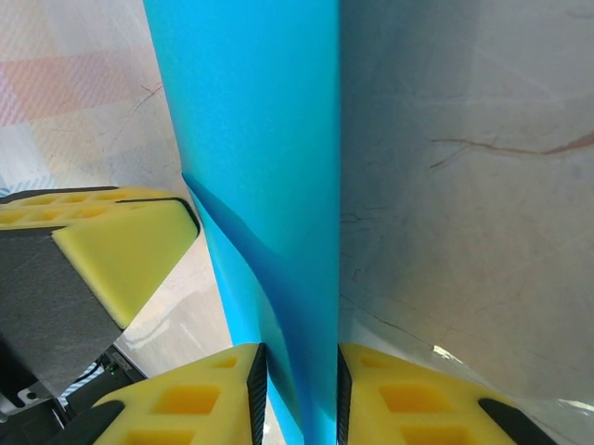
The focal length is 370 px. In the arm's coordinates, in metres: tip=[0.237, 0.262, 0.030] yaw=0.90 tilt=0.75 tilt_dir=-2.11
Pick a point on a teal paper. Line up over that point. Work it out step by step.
Teal paper: at (251, 73)
Going straight down, the gripper lands at: (300, 359)
Offset right in the picture ≈ -0.023 m
Offset up in the picture ≈ 0.066 m
Picture right, in the arm's axes = (cos(yaw), sin(yaw)) = (cos(0.90), sin(0.90)) = (0.622, 0.783)
Picture up, in the arm's axes = (-sin(yaw), cos(yaw)) = (-0.783, 0.622)
Move = offset right · picture right + offset up · picture up = -0.023 · (0.622, 0.783) + 0.066 · (-0.783, 0.622) = (-0.066, 0.023) m
Goal = tip + move = (0.237, 0.262) + (-0.066, 0.023) = (0.171, 0.285) m
Length of the move = √((-0.066)² + 0.023²) = 0.070 m
Already lined up (within 0.02 m)? 0.070 ≥ 0.02, so no
